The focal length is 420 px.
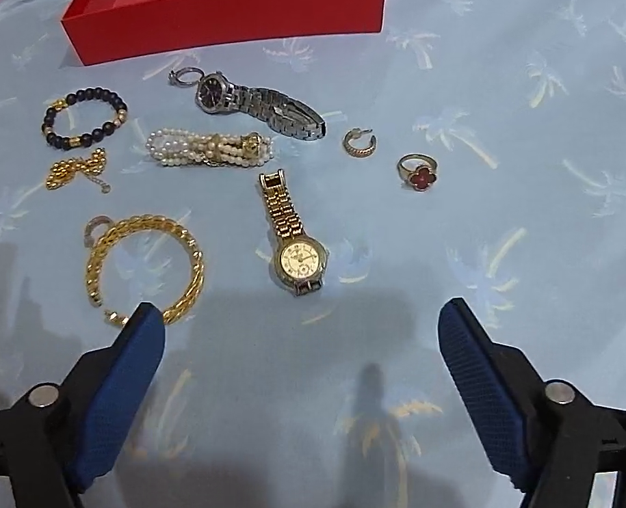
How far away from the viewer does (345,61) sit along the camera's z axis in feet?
0.87

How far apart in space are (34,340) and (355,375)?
15.1 cm

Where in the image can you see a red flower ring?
(419, 172)

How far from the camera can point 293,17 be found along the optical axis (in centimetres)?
26.4

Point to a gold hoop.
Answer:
(359,143)

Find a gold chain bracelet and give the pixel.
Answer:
[145,263]

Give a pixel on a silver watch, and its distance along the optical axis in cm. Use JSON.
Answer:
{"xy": [260, 102], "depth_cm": 23.4}

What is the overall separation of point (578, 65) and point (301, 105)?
222mm

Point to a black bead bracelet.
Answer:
[83, 119]

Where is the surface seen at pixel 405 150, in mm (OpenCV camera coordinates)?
(51, -56, 223)

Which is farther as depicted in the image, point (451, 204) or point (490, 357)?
point (451, 204)

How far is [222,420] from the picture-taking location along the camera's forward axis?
0.16 metres

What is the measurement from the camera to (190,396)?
162mm

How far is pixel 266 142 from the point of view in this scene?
22.6 centimetres

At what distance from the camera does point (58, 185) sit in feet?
0.72

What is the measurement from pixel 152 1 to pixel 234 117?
0.356 feet

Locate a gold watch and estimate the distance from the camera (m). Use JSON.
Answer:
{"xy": [297, 243], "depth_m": 0.186}

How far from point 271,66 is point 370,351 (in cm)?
19.7

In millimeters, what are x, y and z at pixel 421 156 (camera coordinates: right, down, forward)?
(59, -51, 219)

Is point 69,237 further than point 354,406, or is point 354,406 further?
point 69,237

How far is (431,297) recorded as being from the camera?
0.18 metres

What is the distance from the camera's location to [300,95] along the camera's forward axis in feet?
0.81
